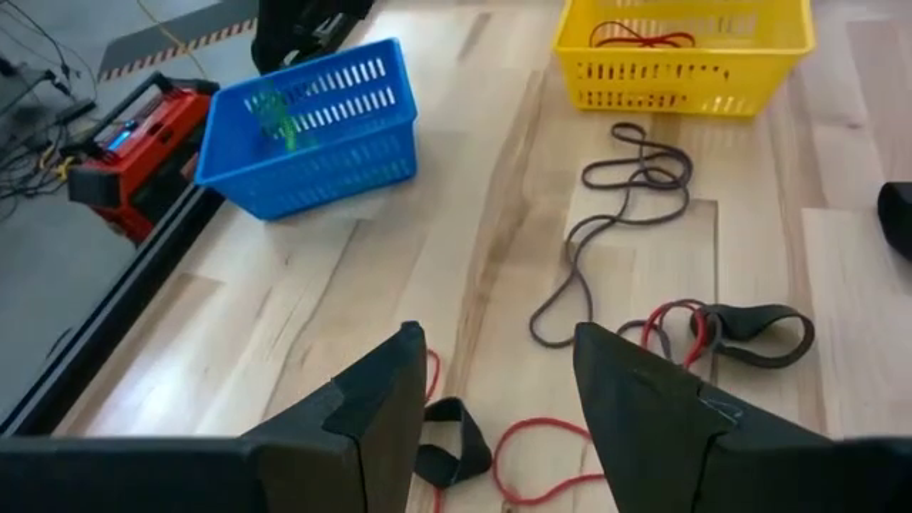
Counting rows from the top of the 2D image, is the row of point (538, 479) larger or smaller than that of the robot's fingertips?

larger

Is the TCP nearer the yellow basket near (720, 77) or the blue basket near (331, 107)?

the yellow basket

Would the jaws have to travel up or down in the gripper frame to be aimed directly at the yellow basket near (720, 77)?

up

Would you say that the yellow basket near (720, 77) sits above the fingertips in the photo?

yes

